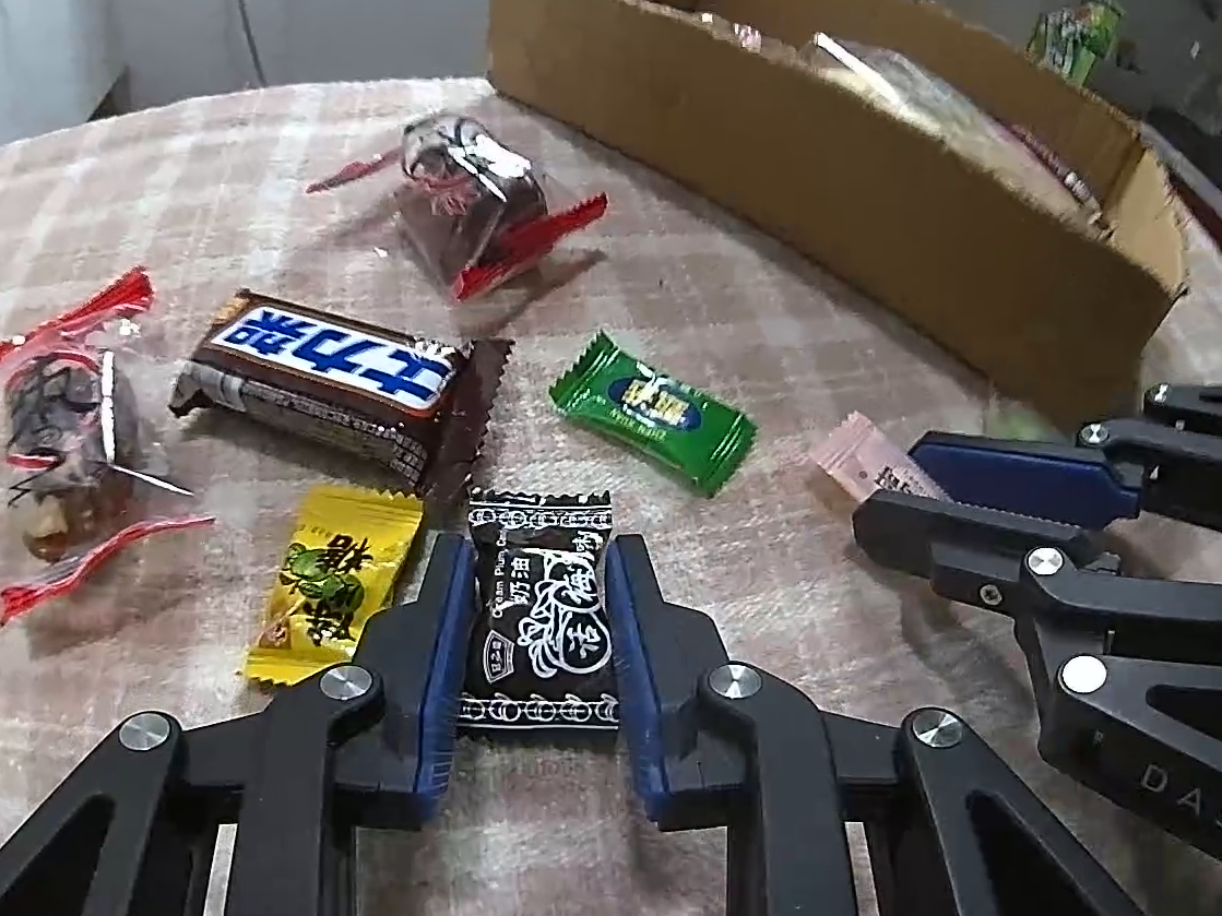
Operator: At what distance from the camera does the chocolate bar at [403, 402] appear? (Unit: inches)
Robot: Roughly 5.3 in.
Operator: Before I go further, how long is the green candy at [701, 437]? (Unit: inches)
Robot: About 1.8 in.
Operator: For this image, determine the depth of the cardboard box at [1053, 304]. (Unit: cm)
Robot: It's roughly 14.2 cm from the lens.
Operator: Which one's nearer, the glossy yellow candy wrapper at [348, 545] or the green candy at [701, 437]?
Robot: The glossy yellow candy wrapper is closer.
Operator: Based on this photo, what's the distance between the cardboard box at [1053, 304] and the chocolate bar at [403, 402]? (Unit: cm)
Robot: Around 16.7 cm, point to point.
